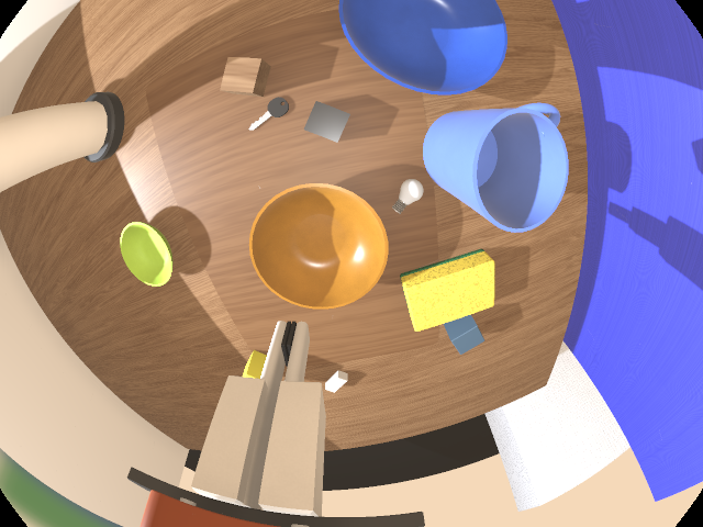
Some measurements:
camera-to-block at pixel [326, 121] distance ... 20 cm
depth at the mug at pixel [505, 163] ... 22 cm
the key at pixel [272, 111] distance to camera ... 21 cm
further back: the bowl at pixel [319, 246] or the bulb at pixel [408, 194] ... the bowl
